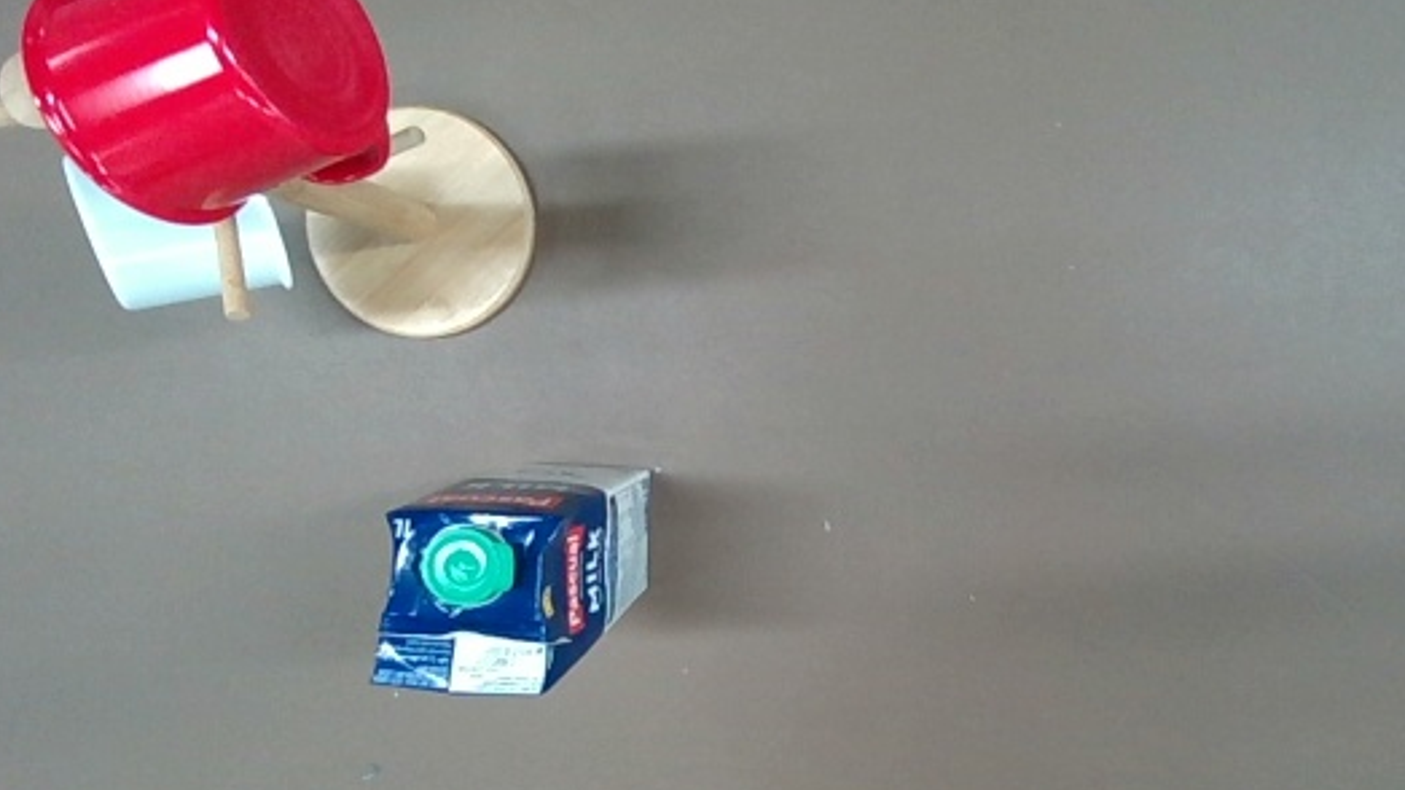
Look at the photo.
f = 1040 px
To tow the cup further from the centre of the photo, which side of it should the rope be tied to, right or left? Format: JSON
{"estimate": "left"}
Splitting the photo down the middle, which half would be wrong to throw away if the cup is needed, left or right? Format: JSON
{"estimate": "left"}
